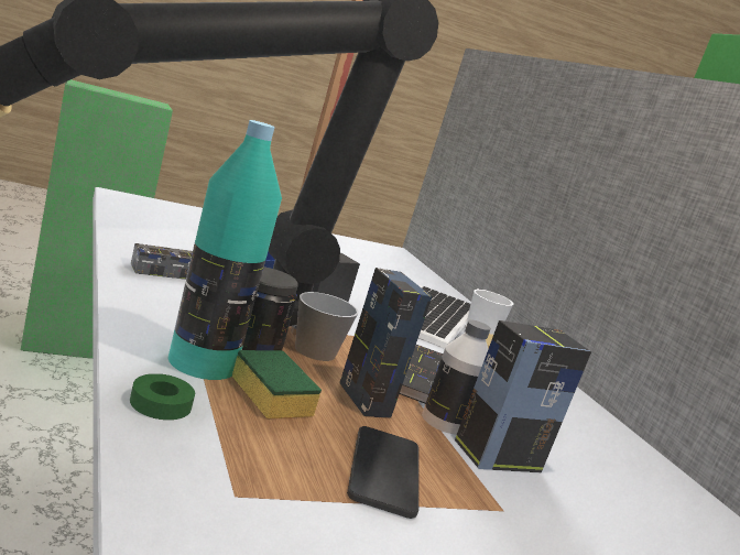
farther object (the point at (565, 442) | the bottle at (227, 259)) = the point at (565, 442)
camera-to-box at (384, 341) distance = 86.5 centimetres
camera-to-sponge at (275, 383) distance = 81.2 centimetres
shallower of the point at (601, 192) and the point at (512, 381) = the point at (512, 381)
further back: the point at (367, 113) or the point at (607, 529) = the point at (367, 113)
